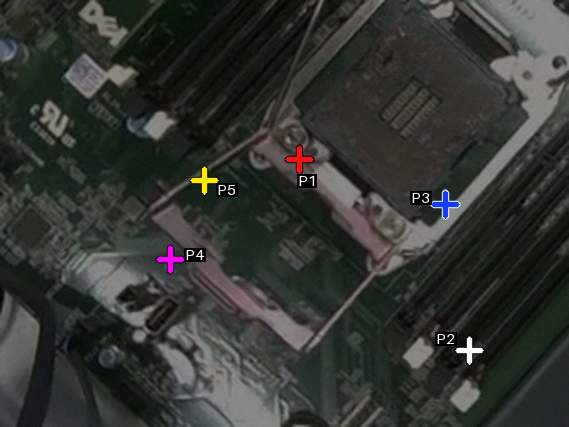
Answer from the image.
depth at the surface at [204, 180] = 287 mm
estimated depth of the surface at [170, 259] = 289 mm
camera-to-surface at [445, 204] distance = 270 mm
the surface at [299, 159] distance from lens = 274 mm
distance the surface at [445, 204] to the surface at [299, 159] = 53 mm
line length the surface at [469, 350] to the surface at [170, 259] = 110 mm
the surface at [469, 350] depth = 268 mm
